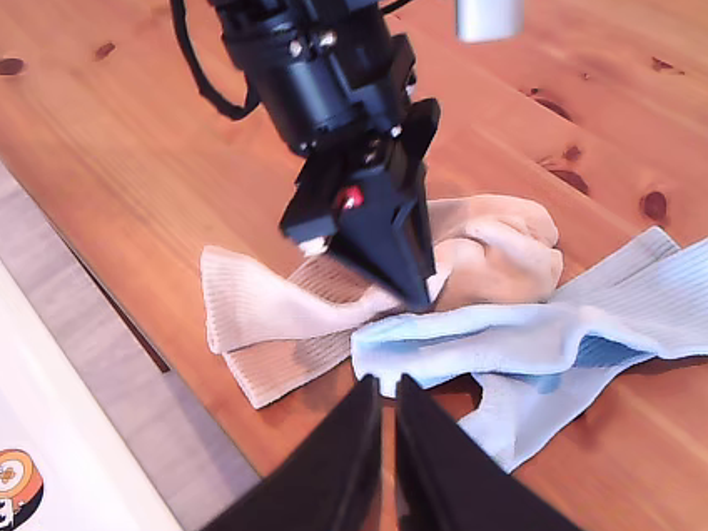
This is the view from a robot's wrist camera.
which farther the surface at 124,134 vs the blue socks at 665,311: surface at 124,134
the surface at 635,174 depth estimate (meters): 0.499
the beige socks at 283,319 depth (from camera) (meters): 0.452
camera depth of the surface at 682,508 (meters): 0.376
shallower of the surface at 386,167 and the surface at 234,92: surface at 386,167
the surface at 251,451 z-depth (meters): 0.425
